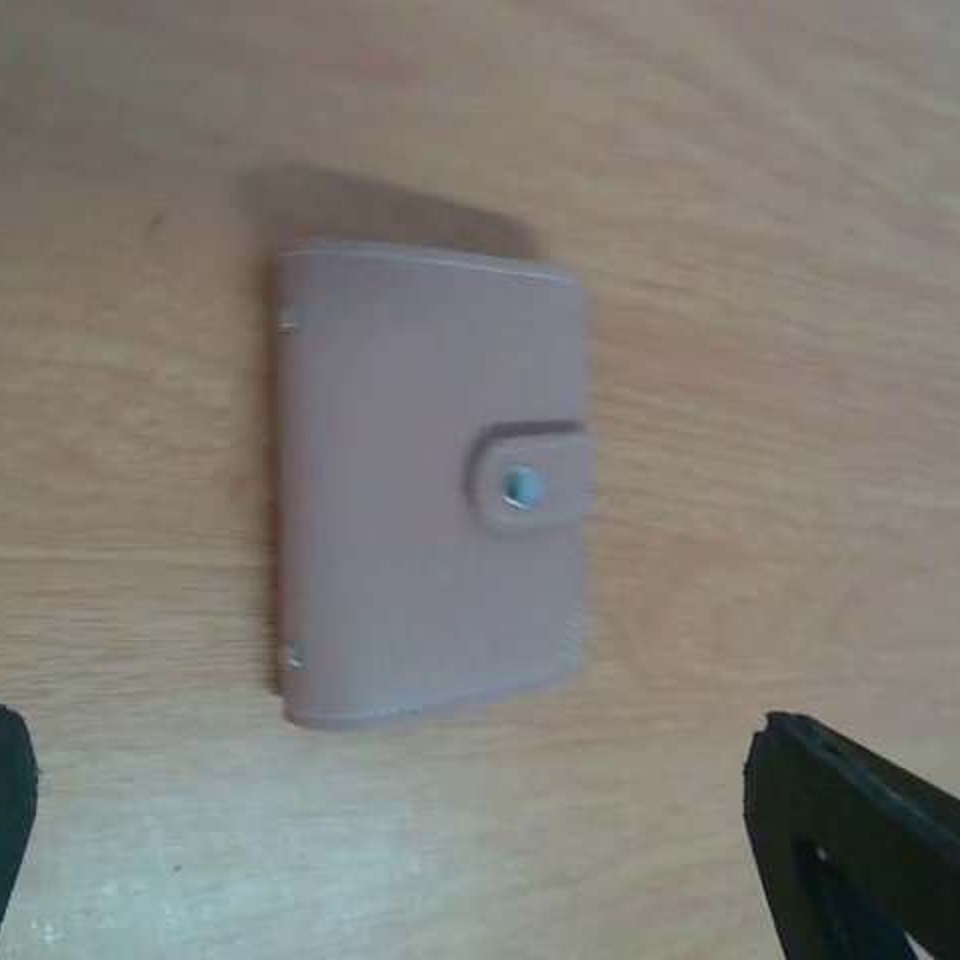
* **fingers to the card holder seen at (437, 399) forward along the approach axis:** 9.2cm.
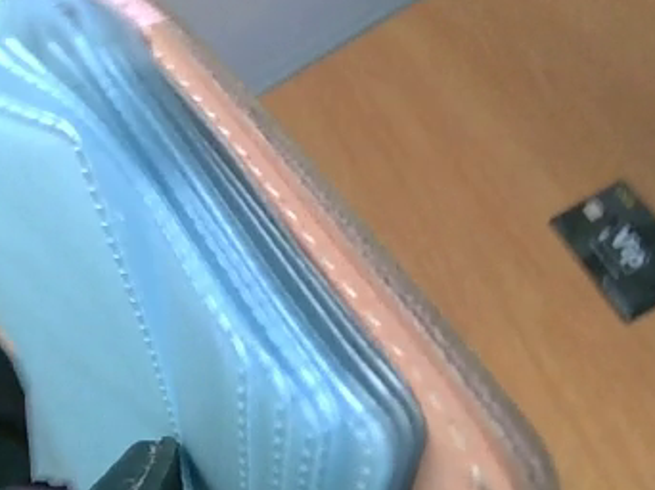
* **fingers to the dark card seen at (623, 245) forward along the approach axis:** 32.6cm.
